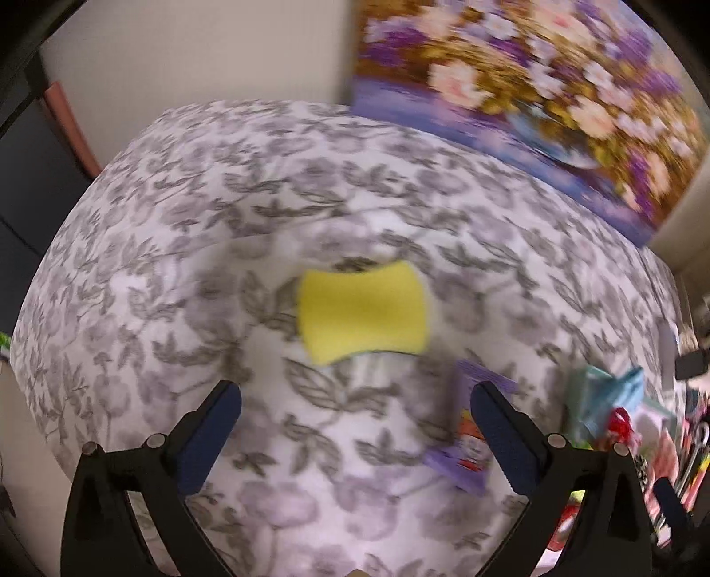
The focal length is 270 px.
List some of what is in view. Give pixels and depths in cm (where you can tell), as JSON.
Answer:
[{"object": "yellow sponge", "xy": [363, 312], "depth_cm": 19.6}, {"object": "floral tablecloth", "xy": [222, 213], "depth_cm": 27.2}, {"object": "purple packet", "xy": [471, 426]}]

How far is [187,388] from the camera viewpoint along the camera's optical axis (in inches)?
7.85

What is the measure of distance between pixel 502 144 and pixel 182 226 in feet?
1.455

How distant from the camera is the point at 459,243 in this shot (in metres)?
0.261

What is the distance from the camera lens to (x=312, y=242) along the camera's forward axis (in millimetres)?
251

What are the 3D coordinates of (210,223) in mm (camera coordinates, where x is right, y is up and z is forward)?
(-161, 92, 266)

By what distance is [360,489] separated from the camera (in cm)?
17.5

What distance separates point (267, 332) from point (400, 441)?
140 millimetres

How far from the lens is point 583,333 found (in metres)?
0.224

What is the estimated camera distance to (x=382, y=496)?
0.566 ft

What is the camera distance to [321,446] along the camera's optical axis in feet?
0.617

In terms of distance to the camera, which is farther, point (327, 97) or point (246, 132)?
point (327, 97)

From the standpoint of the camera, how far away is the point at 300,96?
0.379 m

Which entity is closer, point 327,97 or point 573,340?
point 573,340

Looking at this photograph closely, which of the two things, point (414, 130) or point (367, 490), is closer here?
point (367, 490)

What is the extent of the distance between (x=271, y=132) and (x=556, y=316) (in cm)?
44.4

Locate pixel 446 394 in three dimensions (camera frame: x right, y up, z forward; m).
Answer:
(0.075, -0.073, 0.205)

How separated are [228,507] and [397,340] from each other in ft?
0.656
